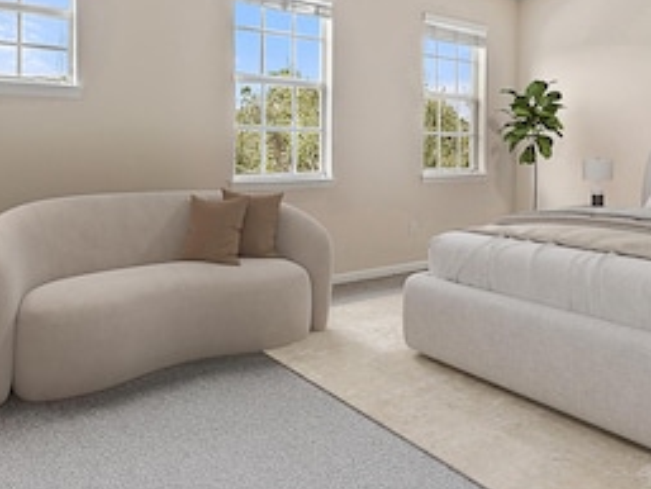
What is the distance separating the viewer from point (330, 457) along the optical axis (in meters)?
2.27

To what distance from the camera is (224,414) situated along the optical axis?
103 inches

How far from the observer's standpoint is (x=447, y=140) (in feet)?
18.4

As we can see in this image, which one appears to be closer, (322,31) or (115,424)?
(115,424)

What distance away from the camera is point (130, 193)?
3521mm

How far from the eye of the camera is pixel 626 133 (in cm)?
509

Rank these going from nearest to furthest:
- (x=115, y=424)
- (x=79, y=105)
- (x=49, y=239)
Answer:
(x=115, y=424) < (x=49, y=239) < (x=79, y=105)

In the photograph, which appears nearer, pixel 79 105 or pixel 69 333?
pixel 69 333

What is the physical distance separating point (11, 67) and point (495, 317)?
9.75 ft

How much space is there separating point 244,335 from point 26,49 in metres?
2.09

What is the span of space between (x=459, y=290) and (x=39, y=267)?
2.01 metres

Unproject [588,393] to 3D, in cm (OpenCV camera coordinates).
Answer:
(100, 54, 235)

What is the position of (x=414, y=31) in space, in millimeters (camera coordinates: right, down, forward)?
(788, -1906, 5091)

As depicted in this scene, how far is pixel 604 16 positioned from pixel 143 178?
4.18 m

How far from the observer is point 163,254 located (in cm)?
350

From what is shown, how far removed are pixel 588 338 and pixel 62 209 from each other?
255 centimetres

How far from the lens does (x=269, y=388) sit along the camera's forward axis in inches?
113

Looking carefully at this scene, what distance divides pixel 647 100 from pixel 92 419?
474 cm

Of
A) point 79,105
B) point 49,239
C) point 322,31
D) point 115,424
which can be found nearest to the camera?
point 115,424

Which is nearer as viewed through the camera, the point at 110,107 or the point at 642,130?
the point at 110,107

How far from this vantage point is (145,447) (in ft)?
7.73

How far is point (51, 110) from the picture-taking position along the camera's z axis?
11.7 feet

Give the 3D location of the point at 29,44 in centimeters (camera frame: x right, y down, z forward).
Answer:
(-172, -119, 346)
